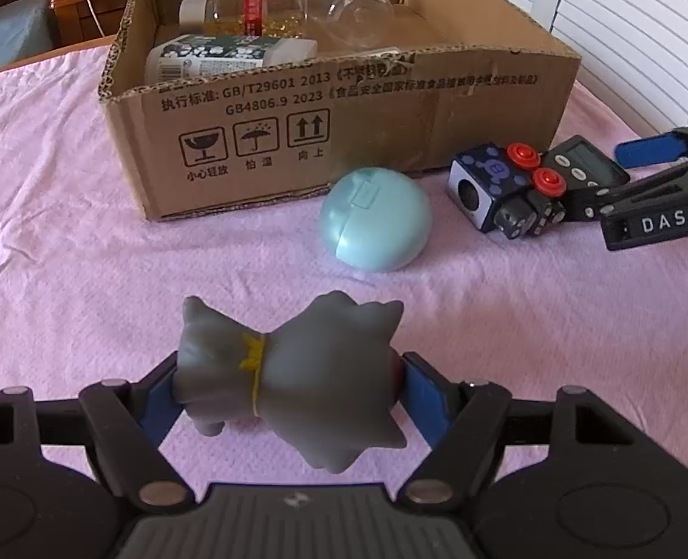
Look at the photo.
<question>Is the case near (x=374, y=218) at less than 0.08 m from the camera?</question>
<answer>No</answer>
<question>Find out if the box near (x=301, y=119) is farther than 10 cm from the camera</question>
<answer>Yes</answer>
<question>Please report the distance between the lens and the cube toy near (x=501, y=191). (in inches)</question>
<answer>8.3 in</answer>
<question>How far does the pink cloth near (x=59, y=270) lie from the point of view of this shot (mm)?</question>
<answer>192 mm</answer>
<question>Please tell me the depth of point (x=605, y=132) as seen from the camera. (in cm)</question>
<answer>30.3 cm</answer>
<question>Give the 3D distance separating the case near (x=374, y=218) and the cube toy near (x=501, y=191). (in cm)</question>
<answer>6.7 cm</answer>
